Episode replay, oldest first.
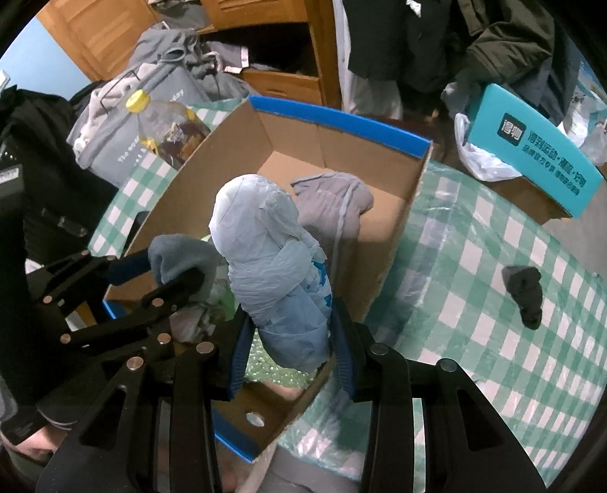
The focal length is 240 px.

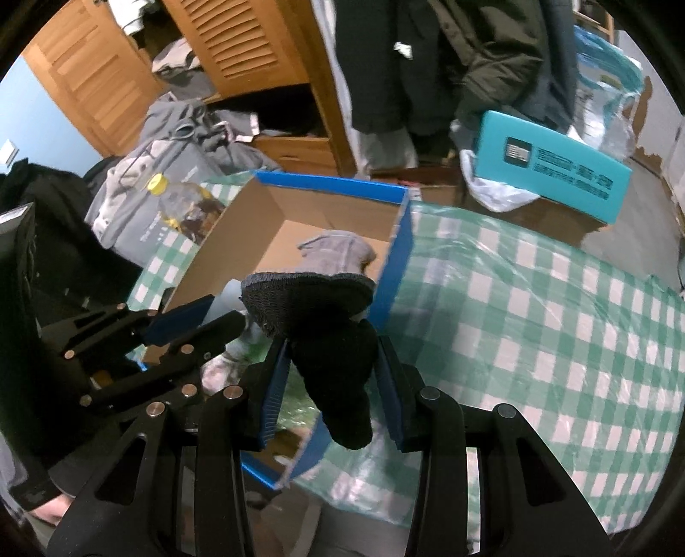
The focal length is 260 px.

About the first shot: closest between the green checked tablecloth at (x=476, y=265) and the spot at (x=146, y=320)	spot at (x=146, y=320)
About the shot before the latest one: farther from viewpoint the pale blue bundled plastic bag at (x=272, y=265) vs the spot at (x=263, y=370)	spot at (x=263, y=370)
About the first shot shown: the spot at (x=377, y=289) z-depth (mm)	148
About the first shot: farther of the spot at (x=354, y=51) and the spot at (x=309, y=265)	spot at (x=354, y=51)
